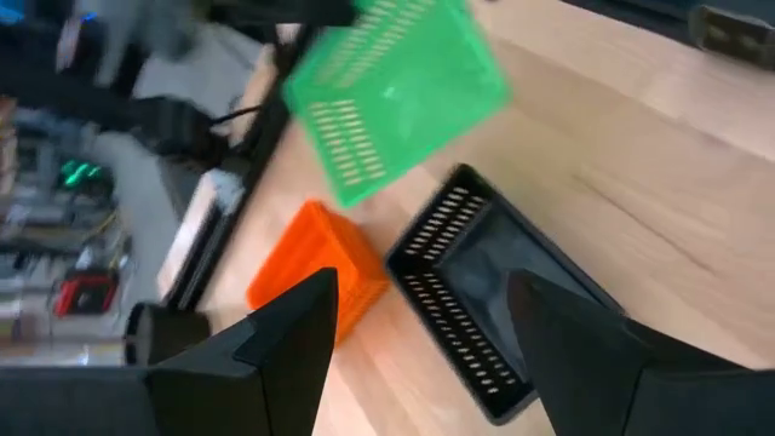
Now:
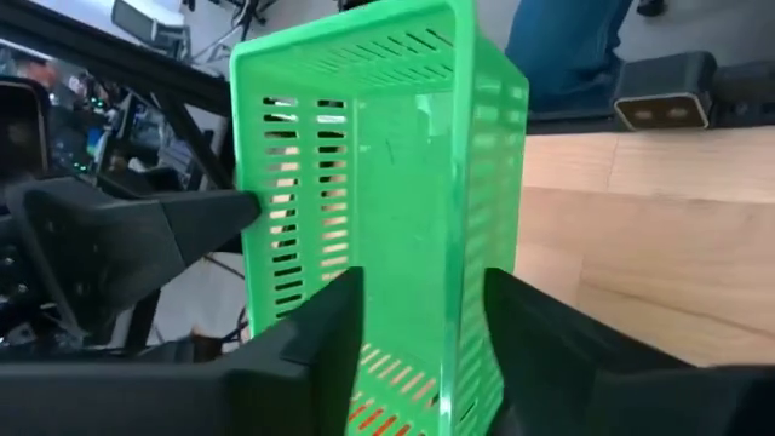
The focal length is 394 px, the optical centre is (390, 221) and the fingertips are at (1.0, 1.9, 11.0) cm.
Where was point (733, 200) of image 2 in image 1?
[743, 147]
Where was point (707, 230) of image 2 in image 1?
[702, 165]
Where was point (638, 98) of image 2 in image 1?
[719, 12]
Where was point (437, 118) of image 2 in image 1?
out of view
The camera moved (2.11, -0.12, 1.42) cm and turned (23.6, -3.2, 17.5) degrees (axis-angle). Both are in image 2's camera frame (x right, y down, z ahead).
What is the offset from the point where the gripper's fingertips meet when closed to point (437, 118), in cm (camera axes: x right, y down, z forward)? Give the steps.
In image 1: out of view, so can't triangulate
Depth ≈ 17.5 cm
Right of the camera = (x − centre x) × depth ÷ focal length = (437 − 390) × 17.5 ÷ 394 = 2.1 cm
Down from the camera = (y − centre y) × depth ÷ focal length = (118 − 221) × 17.5 ÷ 394 = -4.6 cm
From the fingertips = (right, down, depth) − fingertips = (2.1, -4.6, 17.5) − (1.0, 1.9, 11.0) = (1.1, -6.5, 6.5) cm
Between the fingers? no
